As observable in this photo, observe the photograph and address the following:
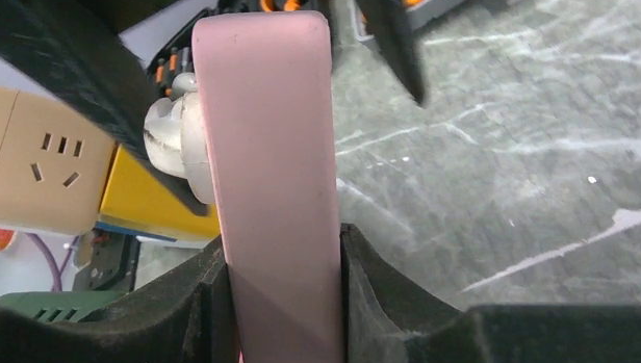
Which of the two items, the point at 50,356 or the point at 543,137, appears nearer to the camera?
the point at 50,356

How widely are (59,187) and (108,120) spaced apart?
0.10 meters

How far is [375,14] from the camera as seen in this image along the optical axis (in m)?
0.14

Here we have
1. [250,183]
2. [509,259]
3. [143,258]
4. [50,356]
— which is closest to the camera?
[50,356]

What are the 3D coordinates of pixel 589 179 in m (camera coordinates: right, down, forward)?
(0.136, -0.001, 0.230)

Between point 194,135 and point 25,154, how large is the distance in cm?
13.3

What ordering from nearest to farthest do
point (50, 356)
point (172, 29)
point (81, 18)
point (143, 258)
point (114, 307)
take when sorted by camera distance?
1. point (50, 356)
2. point (114, 307)
3. point (81, 18)
4. point (143, 258)
5. point (172, 29)

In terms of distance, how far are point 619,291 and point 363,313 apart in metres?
0.17

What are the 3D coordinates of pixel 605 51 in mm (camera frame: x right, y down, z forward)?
(160, -73, 254)

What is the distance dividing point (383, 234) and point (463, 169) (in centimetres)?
6.5

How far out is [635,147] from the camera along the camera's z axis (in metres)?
0.22

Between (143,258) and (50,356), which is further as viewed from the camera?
(143,258)

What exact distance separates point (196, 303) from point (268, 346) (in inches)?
1.53

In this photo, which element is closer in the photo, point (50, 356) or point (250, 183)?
point (50, 356)

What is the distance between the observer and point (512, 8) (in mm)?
311

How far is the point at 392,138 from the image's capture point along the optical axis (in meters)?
0.33

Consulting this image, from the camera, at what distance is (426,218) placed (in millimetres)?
281

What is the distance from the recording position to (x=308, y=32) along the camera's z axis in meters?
0.09

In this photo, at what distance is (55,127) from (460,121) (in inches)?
9.18

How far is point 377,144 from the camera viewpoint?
0.34 metres

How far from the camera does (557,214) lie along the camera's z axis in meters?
0.23

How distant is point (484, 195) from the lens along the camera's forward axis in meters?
0.26

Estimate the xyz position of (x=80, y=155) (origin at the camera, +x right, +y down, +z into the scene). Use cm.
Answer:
(-11.2, -1.2, 20.7)
